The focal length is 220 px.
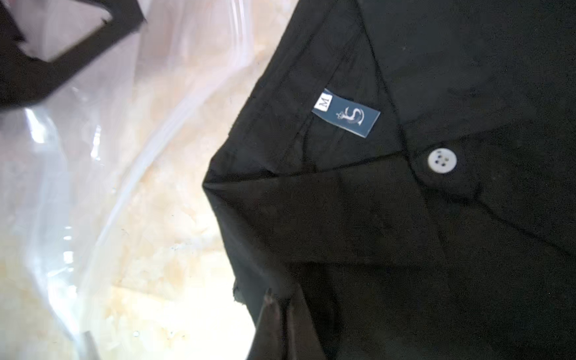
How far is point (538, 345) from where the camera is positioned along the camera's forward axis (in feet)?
0.317

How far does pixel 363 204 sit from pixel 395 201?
15 millimetres

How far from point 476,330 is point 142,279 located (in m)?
0.260

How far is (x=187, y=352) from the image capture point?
0.195 metres

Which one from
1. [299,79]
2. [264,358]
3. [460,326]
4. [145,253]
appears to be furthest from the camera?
[145,253]

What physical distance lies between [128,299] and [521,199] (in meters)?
0.313

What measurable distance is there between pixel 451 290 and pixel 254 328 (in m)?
0.096

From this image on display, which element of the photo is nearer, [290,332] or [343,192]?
[290,332]

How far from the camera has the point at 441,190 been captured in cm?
11.0

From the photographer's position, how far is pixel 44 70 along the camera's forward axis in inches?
4.13

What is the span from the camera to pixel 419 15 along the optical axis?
12.2 centimetres

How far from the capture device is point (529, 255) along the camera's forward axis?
100 mm

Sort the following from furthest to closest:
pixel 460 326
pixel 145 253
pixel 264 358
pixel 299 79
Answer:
1. pixel 145 253
2. pixel 299 79
3. pixel 460 326
4. pixel 264 358

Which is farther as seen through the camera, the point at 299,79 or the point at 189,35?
the point at 189,35

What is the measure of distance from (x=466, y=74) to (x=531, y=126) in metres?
0.035

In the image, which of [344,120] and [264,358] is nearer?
[264,358]

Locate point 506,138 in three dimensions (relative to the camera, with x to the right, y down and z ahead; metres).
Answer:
(0.101, -0.018, 0.105)

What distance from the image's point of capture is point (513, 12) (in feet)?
0.365

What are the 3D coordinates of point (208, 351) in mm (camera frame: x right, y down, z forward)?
(-67, 135, 188)

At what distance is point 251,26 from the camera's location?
19.6 centimetres

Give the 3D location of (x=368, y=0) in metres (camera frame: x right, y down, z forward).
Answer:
(0.048, -0.099, 0.132)

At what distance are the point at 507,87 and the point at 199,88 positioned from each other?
0.723 ft

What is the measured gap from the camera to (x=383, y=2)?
0.129m
